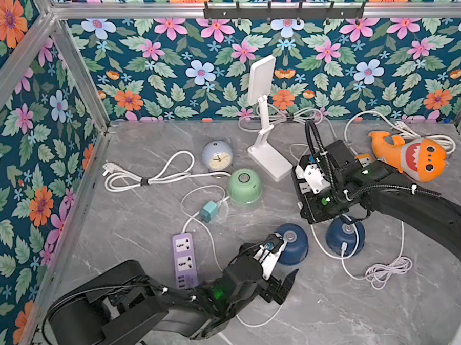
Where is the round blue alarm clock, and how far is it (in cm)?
(217, 155), 104.1 cm
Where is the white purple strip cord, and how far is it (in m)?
(179, 166), 1.116 m
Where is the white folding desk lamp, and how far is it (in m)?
(261, 74), 0.867 m
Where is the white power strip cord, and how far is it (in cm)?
(403, 129), 117.9 cm
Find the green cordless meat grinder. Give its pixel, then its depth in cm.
(245, 185), 94.4 cm
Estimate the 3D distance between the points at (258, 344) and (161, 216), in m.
0.414
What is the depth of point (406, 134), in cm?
116.2
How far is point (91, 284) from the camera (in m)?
0.486
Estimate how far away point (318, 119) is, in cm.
123.3
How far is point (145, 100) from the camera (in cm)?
119.7
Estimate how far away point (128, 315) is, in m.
0.501
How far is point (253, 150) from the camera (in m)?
1.120
